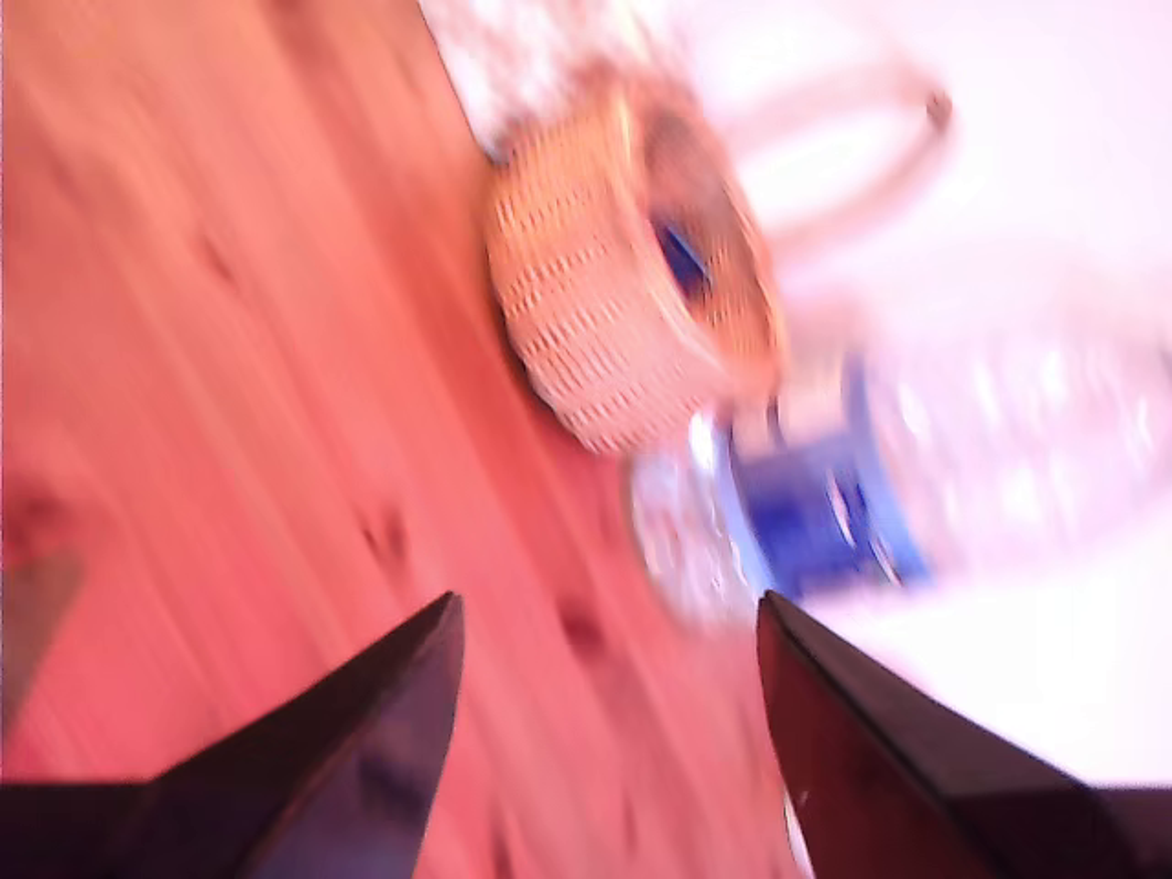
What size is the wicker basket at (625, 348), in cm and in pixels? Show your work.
Real size ~ 18.4 cm
Edges: (562, 121), (692, 414)
Apparent size = sqrt((692 - 562)**2 + (414 - 121)**2) = 321 px
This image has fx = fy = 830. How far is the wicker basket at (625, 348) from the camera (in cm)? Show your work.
Depth = focal length * real size / apparent size = 830 * 18.4 / 321 = 47.6 cm
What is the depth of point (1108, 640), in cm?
55.4
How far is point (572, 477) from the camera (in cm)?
52.1
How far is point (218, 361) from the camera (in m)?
0.347
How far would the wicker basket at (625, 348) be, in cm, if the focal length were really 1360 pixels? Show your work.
Depth = focal length * real size / apparent size = 1360 * 18.4 / 321 = 78.0 cm
